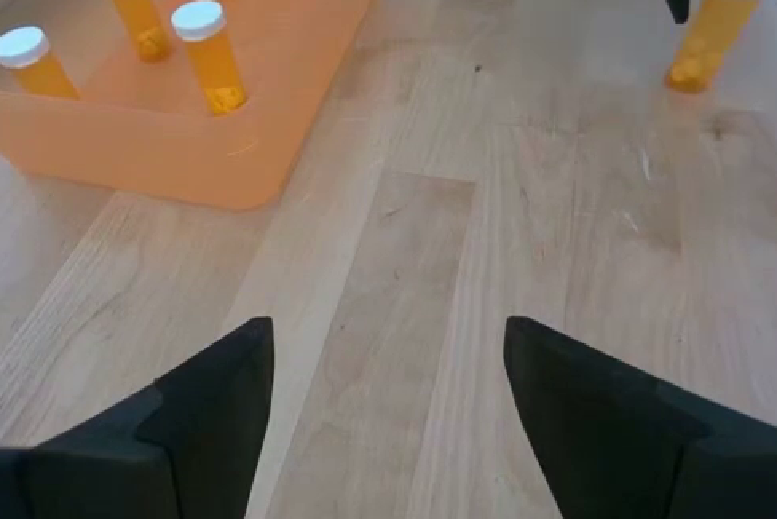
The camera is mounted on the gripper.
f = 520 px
Is a leftward sweep from the image centre the one that risks meeting the white cap near (198, 18)?

yes

If a zoomed-in crop is centered on the narrower bottle near (19, 48) and I want it on the white cap near (198, 18) instead, which way do I slide the crop, left or right?

right

To put the narrower bottle near (19, 48) at the image centre by sliding the object itself, should it move right or left?

right

Would shoving the orange bin near (134, 138) leftward bring it closer to the middle of the picture?

no

